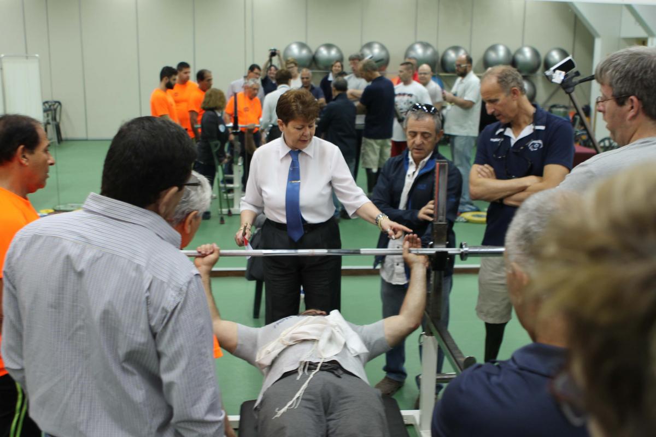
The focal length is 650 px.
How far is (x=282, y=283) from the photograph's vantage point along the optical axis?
3119 mm

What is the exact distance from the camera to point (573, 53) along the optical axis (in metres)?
8.91

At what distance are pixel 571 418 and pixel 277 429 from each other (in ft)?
4.69

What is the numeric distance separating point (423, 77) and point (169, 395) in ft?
23.7

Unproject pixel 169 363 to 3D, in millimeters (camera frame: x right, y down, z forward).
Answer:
(-326, 298, 1332)

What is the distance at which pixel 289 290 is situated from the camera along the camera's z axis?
3.14 meters

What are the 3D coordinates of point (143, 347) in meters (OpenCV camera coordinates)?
(-0.38, 0.27, 1.34)

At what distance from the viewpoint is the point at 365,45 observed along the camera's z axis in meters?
8.78

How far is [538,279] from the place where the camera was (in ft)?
2.09

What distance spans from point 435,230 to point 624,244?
1.97 metres

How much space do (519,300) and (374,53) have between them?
818 cm

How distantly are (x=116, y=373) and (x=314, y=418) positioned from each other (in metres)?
0.91

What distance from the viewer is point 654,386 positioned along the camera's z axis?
55 cm

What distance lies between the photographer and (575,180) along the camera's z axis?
1824 millimetres

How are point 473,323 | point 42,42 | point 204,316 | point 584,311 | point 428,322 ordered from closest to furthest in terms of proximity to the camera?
1. point 584,311
2. point 204,316
3. point 428,322
4. point 473,323
5. point 42,42

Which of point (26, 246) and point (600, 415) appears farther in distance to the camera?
point (26, 246)

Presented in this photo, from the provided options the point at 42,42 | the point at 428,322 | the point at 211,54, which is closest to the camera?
the point at 428,322

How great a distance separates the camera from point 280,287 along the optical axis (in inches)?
123

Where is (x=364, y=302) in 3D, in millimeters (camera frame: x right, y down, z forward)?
(266, 604, 4672)

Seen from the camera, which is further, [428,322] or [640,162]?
[428,322]

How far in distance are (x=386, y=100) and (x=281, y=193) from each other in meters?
4.39

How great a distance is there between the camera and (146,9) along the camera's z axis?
6848 mm

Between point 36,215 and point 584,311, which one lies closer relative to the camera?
point 584,311
